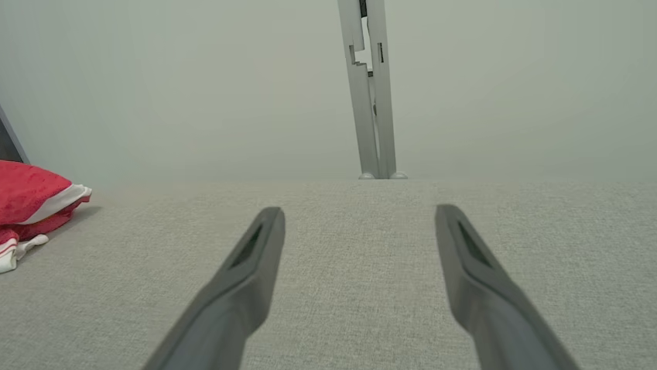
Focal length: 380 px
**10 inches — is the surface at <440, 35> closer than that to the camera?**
no

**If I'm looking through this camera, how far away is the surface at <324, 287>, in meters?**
0.310 meters, roughly.

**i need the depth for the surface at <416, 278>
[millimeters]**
Looks like 303 millimeters.

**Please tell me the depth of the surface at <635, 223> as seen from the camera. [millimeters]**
The depth is 325 millimeters.

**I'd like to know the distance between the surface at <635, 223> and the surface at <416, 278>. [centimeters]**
It's about 20.9 centimeters.

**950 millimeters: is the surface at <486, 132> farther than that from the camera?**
no

